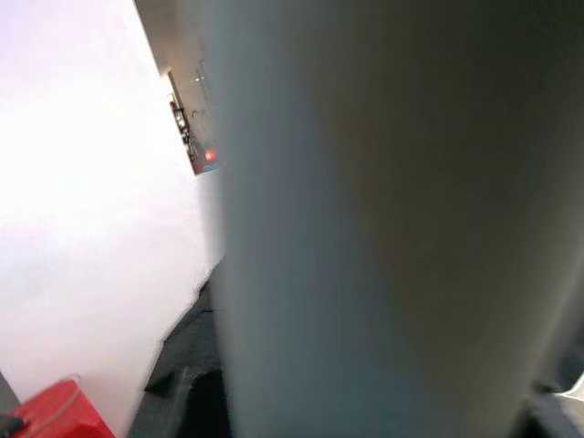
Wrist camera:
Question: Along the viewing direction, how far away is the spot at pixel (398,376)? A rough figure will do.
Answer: 6 cm

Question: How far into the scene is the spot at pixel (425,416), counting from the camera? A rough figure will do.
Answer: 6 cm

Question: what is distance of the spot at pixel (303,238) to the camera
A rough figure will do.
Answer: 5 cm

